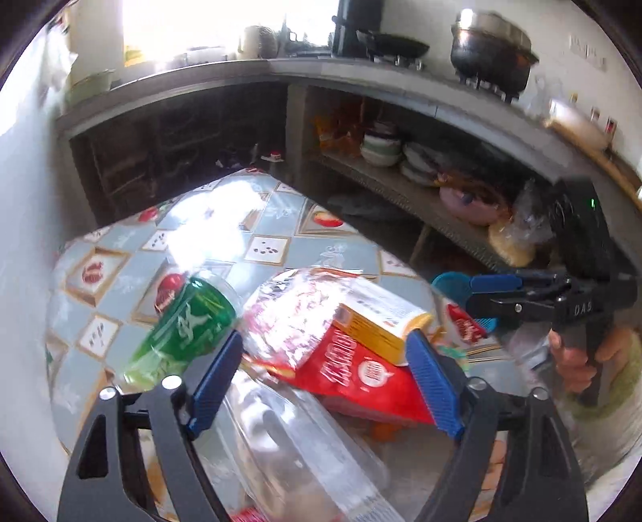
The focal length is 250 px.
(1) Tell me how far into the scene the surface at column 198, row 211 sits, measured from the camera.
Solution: about 17.4 in
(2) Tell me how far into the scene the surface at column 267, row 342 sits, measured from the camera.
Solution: about 8.0 in
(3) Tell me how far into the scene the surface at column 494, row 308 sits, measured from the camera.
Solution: about 5.3 in
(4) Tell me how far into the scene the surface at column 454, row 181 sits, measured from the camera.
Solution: about 25.8 in
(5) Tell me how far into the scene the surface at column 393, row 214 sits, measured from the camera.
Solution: about 48.7 in
